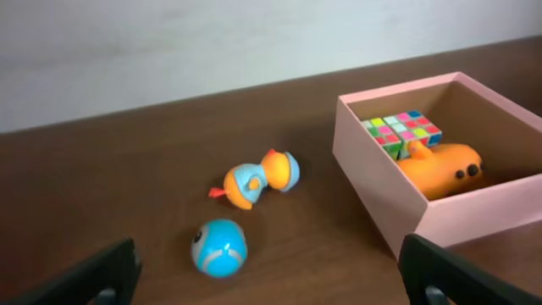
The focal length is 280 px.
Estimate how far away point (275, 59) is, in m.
0.58
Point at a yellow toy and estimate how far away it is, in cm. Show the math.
Location: (249, 177)
Edges: (226, 196), (296, 161)
Size in the image = √((296 - 226)² + (196 - 161)²) = 78 px
Actual size ≈ 10.2 cm
Depth = focal length × actual size / size in the image = 280 × 10.2 / 78 = 36.6 cm
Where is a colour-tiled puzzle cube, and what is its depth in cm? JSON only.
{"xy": [407, 125], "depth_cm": 37.7}
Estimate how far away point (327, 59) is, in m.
0.61
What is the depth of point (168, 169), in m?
0.44
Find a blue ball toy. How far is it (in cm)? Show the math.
Location: (218, 242)
Edges: (219, 219), (219, 277)
Size in the image = 277 - 219 = 58 px
Actual size ≈ 5.7 cm
Depth = focal length × actual size / size in the image = 280 × 5.7 / 58 = 27.5 cm
